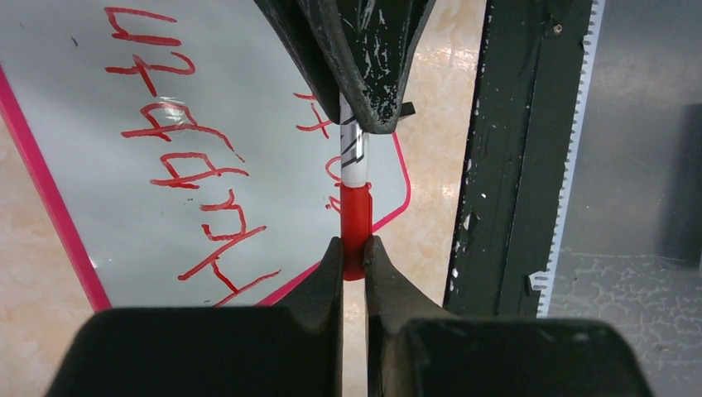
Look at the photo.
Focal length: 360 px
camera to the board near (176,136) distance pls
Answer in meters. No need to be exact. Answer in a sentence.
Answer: The board near (176,136) appears at a camera distance of 0.19 meters.
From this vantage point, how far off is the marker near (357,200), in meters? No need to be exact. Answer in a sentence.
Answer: From the lens, the marker near (357,200) is about 0.13 meters away.
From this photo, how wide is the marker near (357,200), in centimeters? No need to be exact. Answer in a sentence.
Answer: The physical width of the marker near (357,200) comes out to 1 centimeter.
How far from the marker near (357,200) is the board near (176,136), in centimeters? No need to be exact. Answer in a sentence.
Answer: Measured in 3D, the distance from the board near (176,136) to the marker near (357,200) is 12 centimeters.
